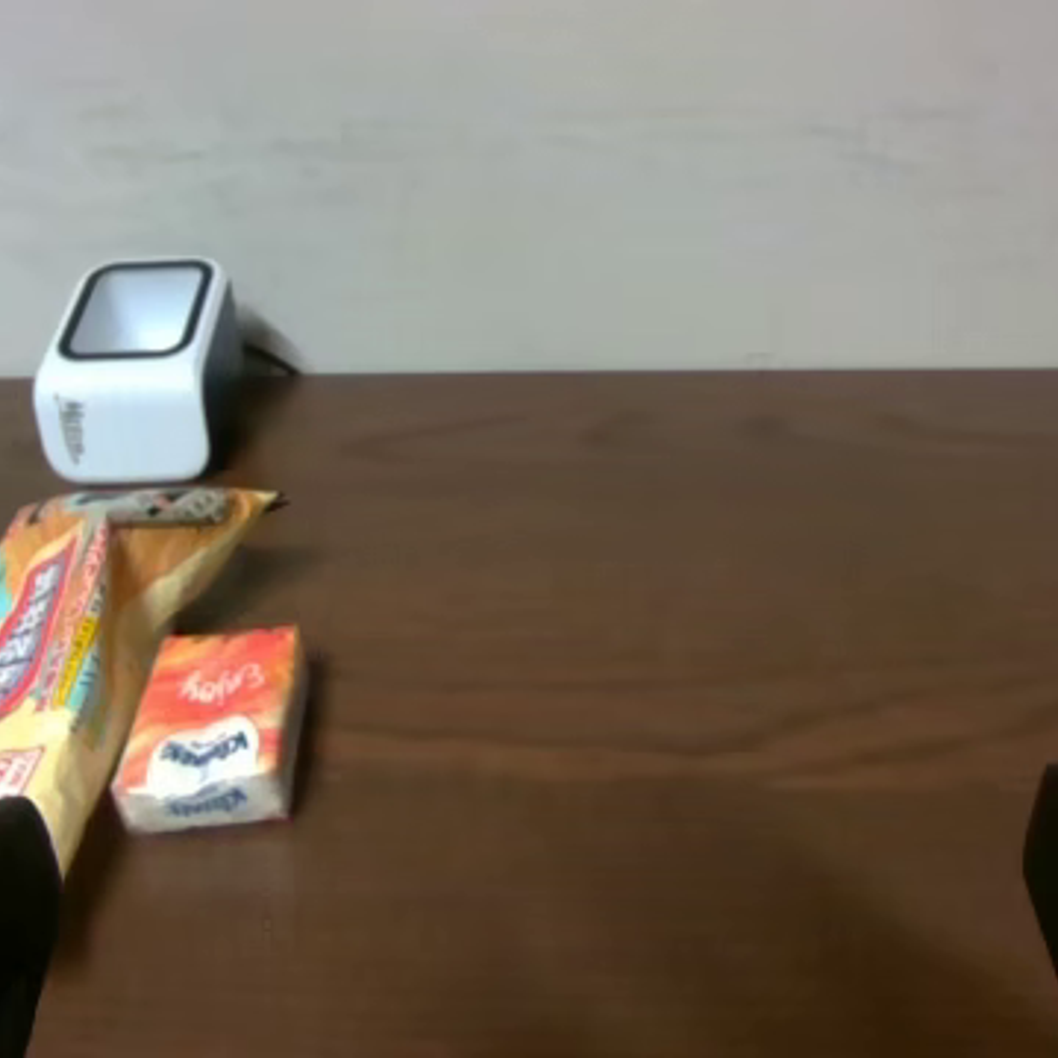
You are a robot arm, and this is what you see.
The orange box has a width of 2.1 inches.
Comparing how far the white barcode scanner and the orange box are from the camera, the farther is the white barcode scanner.
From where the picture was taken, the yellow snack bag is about 11.7 inches away.
